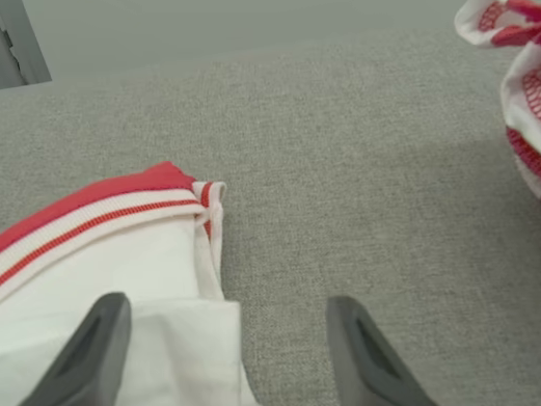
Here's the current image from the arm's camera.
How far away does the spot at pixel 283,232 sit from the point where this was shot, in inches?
7.5 inches
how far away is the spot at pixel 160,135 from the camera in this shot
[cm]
25.0 centimetres
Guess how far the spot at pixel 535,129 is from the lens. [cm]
14.9 centimetres
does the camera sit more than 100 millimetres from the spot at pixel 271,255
yes
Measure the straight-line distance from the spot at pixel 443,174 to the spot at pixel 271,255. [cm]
7.9 centimetres
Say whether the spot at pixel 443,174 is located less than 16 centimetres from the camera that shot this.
no
